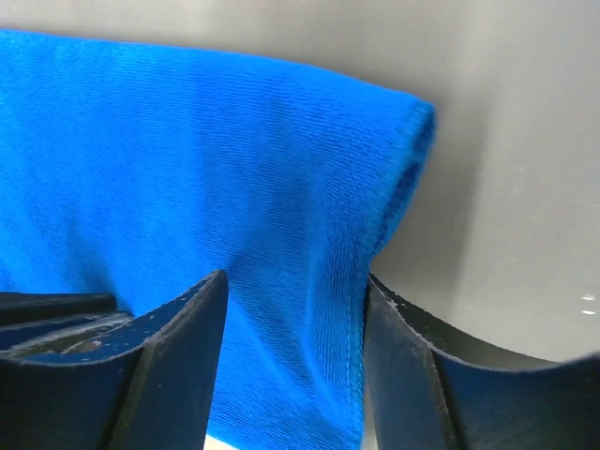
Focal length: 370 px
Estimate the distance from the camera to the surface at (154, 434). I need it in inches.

The surface at (154, 434) sits about 2.8 in away.

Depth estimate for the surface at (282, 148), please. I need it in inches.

It's about 5.1 in away.

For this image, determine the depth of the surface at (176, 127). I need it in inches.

5.8 in or so.

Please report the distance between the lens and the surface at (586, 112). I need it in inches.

I'd say 4.4 in.

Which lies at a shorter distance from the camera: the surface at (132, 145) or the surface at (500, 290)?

That's the surface at (500, 290).

